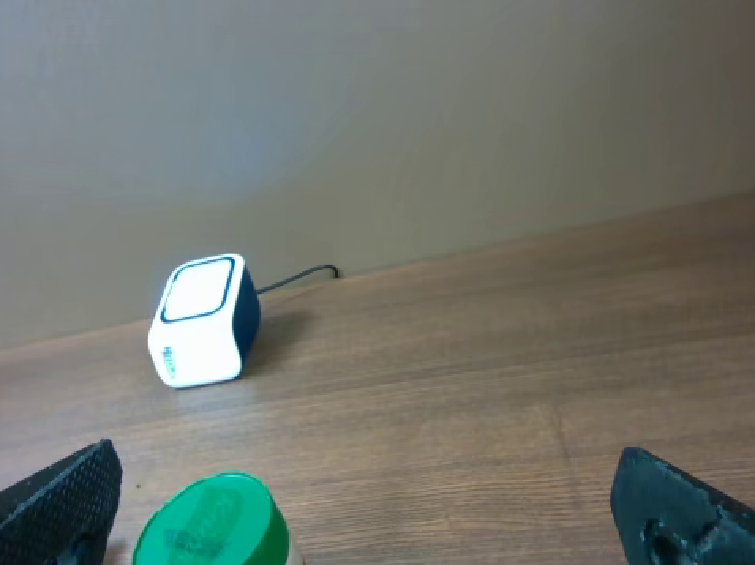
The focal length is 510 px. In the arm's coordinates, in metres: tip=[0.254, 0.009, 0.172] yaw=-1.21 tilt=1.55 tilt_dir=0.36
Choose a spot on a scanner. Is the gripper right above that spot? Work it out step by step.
Scanner: at (202, 322)
Going straight down, the gripper lands: below the image
Offset right in the image: about -0.195 m
Offset up in the image: about 0.353 m
Image right, in the arm's axes = (cos(yaw), sin(yaw)) = (cos(-1.21), sin(-1.21)) = (0.353, -0.936)
Image up, in the arm's axes = (-sin(yaw), cos(yaw)) = (0.936, 0.353)
Move = offset right * image right + offset up * image up = -0.195 * (0.353, -0.936) + 0.353 * (0.936, 0.353) = (0.262, 0.307) m
Target = tip + move = (0.254, 0.009) + (0.262, 0.307) = (0.516, 0.316) m
Length of the move = sqrt(0.262^2 + 0.307^2) = 0.404 m
Lined up (within 0.02 m)? 0.404 >= 0.02, so no
